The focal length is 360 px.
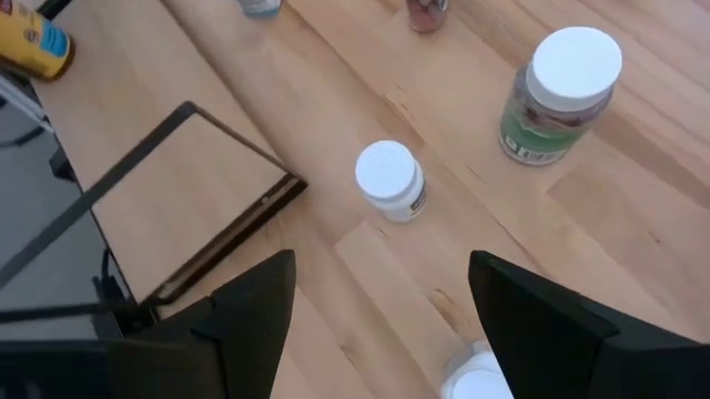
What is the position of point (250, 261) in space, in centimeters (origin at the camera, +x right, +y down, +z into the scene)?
(-10.6, 6.0, 37.6)

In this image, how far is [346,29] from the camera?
406 mm

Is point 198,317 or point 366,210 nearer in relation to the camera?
point 198,317

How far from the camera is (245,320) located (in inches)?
2.70

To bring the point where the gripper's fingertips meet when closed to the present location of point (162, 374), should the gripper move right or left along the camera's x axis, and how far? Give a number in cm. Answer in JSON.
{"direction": "left", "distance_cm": 3.4}

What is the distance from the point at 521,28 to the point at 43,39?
526 millimetres

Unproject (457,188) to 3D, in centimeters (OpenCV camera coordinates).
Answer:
(9.8, -1.4, 33.7)

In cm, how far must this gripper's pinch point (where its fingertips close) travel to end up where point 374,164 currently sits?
16.0

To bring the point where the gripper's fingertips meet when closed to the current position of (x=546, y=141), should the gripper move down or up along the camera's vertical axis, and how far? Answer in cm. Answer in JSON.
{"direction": "up", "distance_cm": 6.4}

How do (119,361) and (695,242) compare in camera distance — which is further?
(695,242)

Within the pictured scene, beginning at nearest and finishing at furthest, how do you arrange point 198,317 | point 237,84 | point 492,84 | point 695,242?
point 198,317
point 695,242
point 492,84
point 237,84

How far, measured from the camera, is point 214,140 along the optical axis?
1.197 feet

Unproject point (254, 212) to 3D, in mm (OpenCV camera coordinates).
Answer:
(-93, 8, 347)

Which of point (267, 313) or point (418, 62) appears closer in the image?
point (267, 313)

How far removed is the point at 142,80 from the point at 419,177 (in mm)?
343

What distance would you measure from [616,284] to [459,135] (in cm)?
18.0

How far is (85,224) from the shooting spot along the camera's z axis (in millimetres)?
412

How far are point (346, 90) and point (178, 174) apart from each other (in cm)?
19.6

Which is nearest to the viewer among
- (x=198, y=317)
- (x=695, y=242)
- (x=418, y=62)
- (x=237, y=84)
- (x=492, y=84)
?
(x=198, y=317)

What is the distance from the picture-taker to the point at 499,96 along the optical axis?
0.345m

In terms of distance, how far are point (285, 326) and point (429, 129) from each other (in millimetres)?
297

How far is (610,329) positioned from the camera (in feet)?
0.201

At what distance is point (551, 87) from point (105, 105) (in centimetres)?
45.6

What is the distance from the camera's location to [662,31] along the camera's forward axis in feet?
1.049

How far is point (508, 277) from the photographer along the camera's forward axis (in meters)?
0.085

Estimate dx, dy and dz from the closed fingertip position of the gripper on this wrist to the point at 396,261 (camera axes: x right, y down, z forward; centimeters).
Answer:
(3.1, 3.5, 22.8)

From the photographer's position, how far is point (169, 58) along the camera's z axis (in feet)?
1.335
